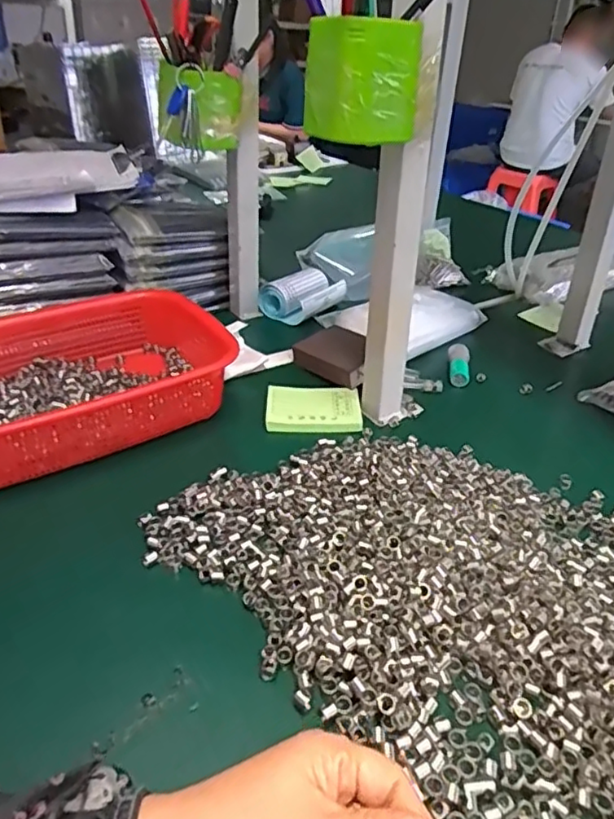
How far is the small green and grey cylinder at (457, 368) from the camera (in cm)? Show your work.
Opposite edges: (458, 343), (459, 388)
True span ≈ 5.2 cm
Apparent span = √((459 − 458)² + (388 − 343)²) = 45 px
Focal length ≈ 610 px
Distance = focal length × true span / apparent span = 610 × 5.2 / 45 = 70.5 cm
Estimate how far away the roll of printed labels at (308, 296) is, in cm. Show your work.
Opposite edges: (261, 312), (343, 279)
True span ≈ 12.4 cm
Apparent span = √((343 − 261)² + (312 − 279)²) = 88 px
Distance = focal length × true span / apparent span = 610 × 12.4 / 88 = 86.0 cm
